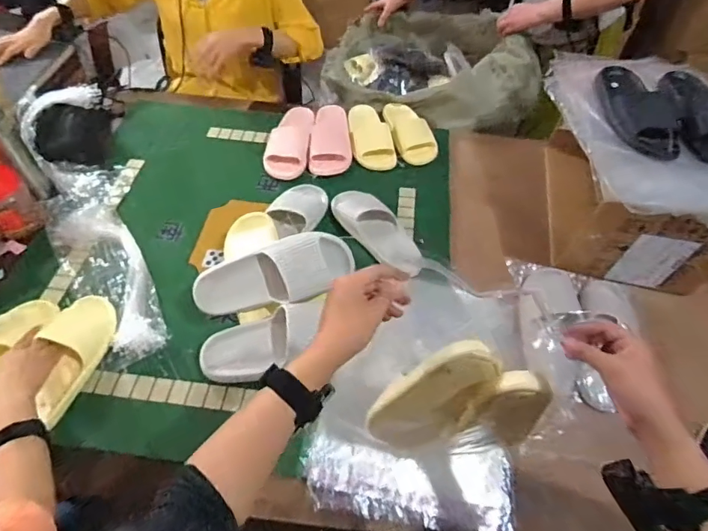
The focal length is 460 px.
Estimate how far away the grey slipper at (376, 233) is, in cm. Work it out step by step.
Opposite edges: (338, 193), (419, 271)
True size across the line of sight ≈ 23.8 cm
Size in the image = sqrt((419 - 338)^2 + (271 - 193)^2) = 112 px
Depth = focal length * true size / size in the image = 460 * 23.8 / 112 = 97.8 cm
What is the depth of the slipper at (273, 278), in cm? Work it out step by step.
Opposite edges: (194, 301), (350, 249)
True size across the line of sight ≈ 30.1 cm
Size in the image = sqrt((350 - 194)^2 + (301 - 249)^2) = 164 px
Depth = focal length * true size / size in the image = 460 * 30.1 / 164 = 84.4 cm
